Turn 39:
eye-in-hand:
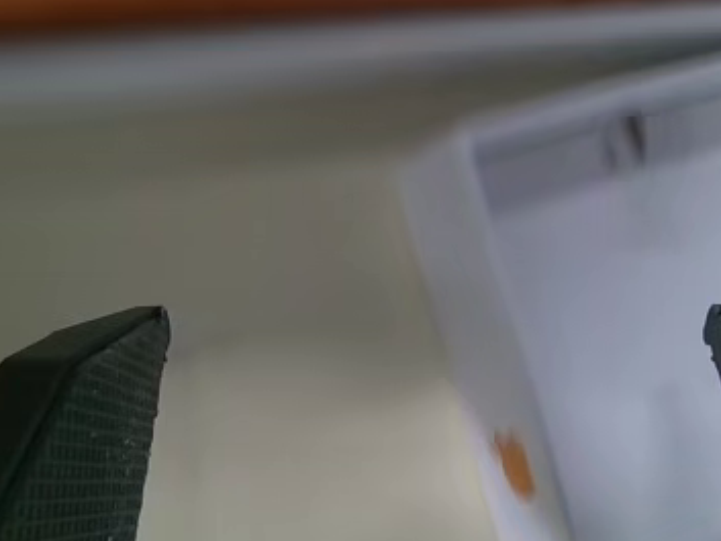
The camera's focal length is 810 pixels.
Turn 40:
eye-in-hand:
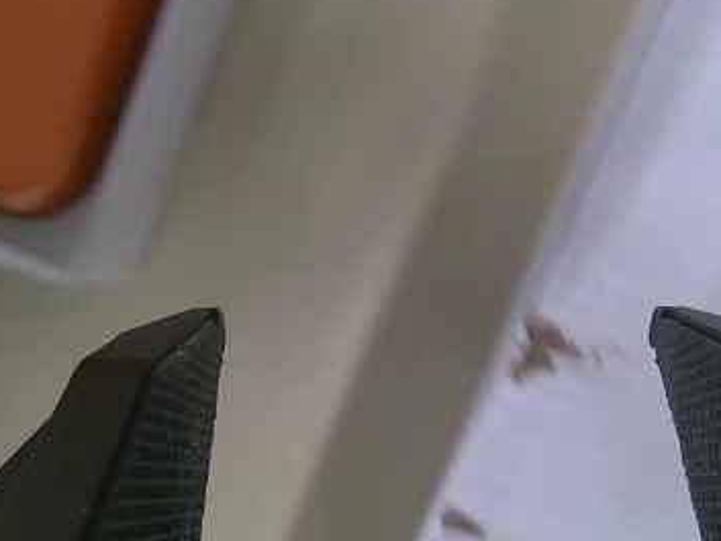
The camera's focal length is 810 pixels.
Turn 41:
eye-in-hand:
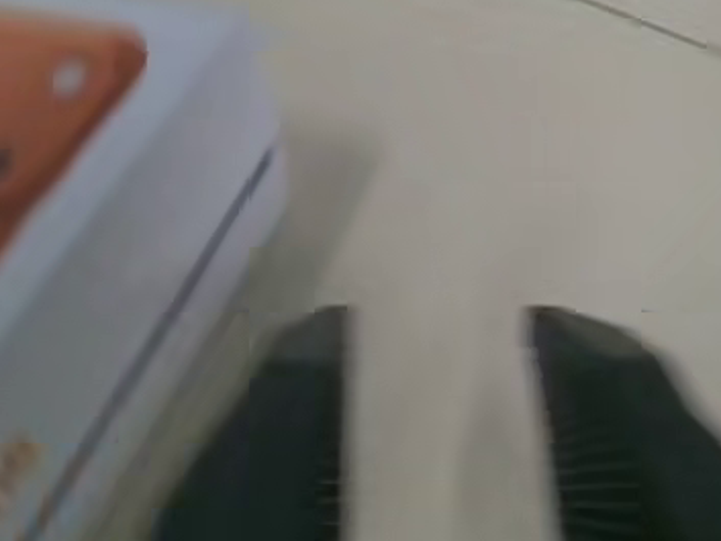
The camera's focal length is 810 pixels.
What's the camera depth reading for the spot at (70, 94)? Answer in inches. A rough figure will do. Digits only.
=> 5
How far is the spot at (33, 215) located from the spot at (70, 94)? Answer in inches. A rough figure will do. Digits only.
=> 1
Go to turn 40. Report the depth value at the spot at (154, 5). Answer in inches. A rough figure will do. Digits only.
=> 5
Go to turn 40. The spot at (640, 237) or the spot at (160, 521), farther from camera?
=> spot at (640, 237)
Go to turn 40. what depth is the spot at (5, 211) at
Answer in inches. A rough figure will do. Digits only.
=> 5
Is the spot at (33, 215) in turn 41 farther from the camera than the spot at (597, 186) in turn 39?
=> no
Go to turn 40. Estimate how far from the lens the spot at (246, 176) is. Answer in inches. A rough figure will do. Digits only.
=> 6
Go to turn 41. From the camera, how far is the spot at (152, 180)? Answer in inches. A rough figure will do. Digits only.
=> 5
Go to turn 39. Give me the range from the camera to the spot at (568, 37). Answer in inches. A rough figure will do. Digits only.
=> 5
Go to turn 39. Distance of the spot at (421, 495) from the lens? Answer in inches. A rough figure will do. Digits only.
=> 5
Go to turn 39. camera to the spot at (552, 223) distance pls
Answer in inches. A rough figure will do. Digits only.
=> 6
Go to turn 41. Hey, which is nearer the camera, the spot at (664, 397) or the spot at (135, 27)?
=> spot at (664, 397)
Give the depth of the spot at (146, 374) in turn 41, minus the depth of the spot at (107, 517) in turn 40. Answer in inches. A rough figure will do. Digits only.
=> 3
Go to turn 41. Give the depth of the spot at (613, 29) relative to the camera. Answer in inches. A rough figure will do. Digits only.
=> 8
